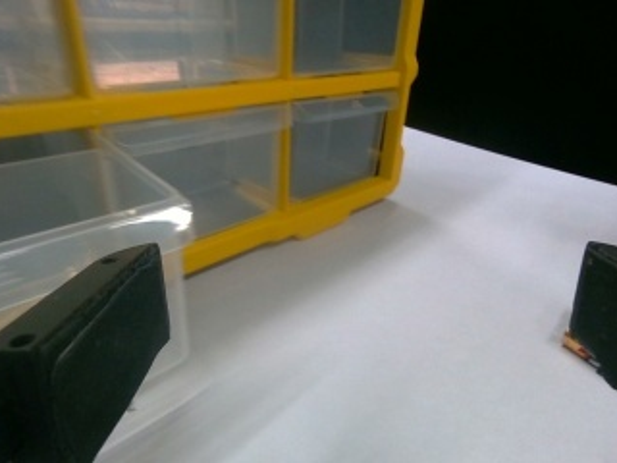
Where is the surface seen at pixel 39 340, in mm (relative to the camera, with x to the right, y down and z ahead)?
(-37, 15, 58)

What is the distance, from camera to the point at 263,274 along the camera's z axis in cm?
28.3

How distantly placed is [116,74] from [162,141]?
0.04 metres

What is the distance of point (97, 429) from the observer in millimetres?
67

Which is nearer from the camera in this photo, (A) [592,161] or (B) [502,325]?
(B) [502,325]

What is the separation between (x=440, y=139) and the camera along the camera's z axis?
22.20 inches

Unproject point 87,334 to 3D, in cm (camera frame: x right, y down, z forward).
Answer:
(-3.4, 1.6, 6.6)

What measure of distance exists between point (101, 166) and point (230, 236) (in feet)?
0.31

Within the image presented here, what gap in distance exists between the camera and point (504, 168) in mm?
485

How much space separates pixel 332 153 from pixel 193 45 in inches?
5.43

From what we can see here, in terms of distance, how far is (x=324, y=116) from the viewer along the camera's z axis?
0.958ft

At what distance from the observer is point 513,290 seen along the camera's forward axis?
28.0 centimetres

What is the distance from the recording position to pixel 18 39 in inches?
7.01

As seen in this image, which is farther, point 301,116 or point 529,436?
point 301,116

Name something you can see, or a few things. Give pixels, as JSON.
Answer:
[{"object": "drawer", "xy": [41, 226]}, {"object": "battery", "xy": [581, 348]}]

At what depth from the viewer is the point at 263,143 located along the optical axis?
0.921ft

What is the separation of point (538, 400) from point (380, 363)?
0.260 feet

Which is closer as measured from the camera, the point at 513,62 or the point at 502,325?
the point at 502,325
